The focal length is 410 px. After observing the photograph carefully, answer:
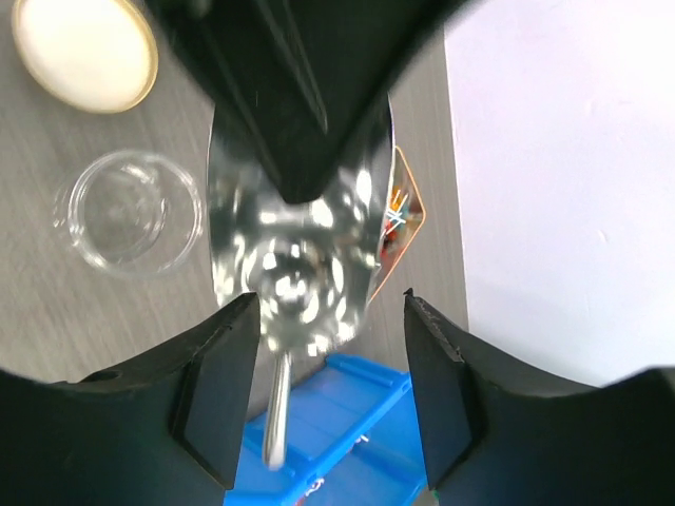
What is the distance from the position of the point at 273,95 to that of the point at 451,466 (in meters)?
0.099

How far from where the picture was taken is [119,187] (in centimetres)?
30.4

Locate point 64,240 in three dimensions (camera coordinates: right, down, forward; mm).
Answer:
(-189, -8, 282)

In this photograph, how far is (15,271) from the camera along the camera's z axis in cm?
26.4

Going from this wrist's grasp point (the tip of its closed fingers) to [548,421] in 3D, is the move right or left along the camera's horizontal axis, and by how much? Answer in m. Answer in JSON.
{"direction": "right", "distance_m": 0.027}

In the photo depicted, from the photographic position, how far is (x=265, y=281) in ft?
0.494

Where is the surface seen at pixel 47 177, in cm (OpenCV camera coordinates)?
(-19.3, -5.0, 27.1)

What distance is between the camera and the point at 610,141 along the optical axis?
0.516m

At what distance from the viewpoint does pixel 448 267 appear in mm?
686

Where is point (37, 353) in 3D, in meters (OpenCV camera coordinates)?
(-0.205, 0.069, 0.278)

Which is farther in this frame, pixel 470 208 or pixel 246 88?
pixel 470 208

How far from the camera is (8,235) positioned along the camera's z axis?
0.259m

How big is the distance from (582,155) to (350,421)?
451mm

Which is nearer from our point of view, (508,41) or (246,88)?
(246,88)

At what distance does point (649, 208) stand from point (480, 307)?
30.4 cm

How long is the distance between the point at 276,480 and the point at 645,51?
58.8cm

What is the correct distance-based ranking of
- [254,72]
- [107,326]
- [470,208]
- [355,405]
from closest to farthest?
[254,72]
[107,326]
[355,405]
[470,208]

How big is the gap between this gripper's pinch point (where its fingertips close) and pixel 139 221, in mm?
230

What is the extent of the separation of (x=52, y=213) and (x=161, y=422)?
271mm

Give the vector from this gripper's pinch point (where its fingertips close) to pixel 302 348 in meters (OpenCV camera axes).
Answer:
(-0.011, 0.018, 0.008)

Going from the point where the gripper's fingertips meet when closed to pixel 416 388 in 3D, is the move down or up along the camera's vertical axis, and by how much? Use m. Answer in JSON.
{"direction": "down", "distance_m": 0.023}

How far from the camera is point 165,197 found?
33.0 centimetres

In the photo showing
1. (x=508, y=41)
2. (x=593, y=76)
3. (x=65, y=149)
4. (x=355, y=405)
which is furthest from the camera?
(x=508, y=41)

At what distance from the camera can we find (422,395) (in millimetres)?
116

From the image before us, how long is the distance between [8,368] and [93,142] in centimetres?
16.0

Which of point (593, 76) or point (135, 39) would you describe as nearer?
point (135, 39)

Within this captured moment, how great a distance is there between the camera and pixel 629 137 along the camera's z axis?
50.2 centimetres
